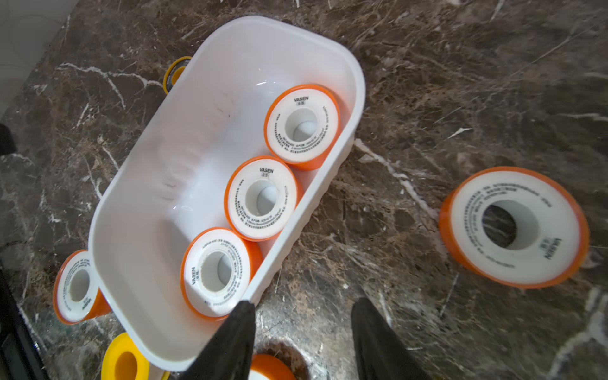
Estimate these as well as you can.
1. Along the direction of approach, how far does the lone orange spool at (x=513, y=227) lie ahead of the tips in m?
Approx. 0.067 metres.
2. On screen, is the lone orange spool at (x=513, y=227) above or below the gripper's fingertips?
Above.
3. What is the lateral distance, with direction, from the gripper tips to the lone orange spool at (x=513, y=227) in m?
Right 0.154 metres.
